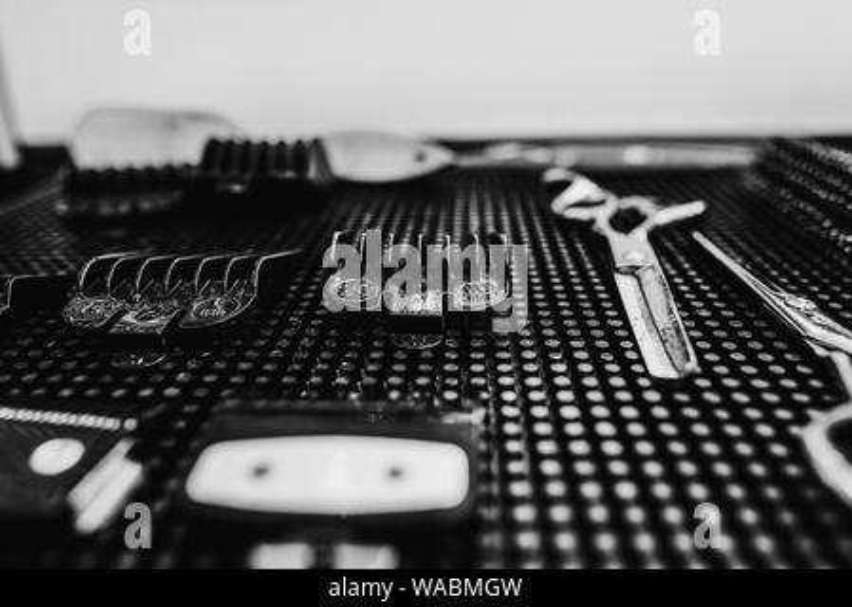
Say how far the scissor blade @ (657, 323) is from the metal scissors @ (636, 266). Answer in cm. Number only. 3.0
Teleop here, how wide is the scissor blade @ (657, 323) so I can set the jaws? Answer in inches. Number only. 0.5
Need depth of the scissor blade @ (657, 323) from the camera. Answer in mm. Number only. 220
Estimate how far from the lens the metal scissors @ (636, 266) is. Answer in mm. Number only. 246
